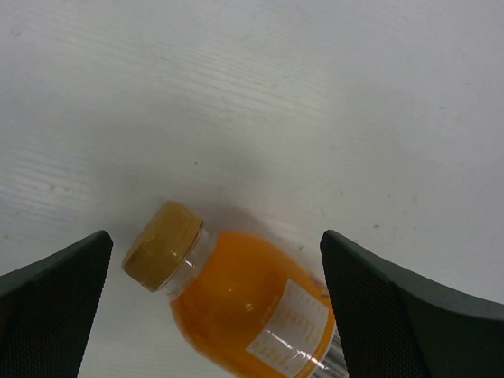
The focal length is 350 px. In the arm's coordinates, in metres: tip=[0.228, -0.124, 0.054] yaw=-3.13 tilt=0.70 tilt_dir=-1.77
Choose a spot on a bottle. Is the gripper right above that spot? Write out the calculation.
Bottle: at (247, 307)
Where the gripper would land: (208, 249)
Gap right in the image ≈ 0.015 m
Gap up in the image ≈ -0.022 m
Image right, in the arm's axes = (cos(yaw), sin(yaw)) = (cos(-3.13), sin(-3.13)) = (-1.000, -0.012)
Image up, in the arm's axes = (-sin(yaw), cos(yaw)) = (0.012, -1.000)
Move = gap right · image right + gap up · image up = 0.015 · (-1.000, -0.012) + (-0.022) · (0.012, -1.000) = (-0.015, 0.022) m
Goal = tip + move = (0.228, -0.124) + (-0.015, 0.022) = (0.213, -0.102) m
Length of the move = √((-0.015)² + 0.022²) = 0.027 m
Lined up (within 0.02 m)? 0.027 ≥ 0.02, so no
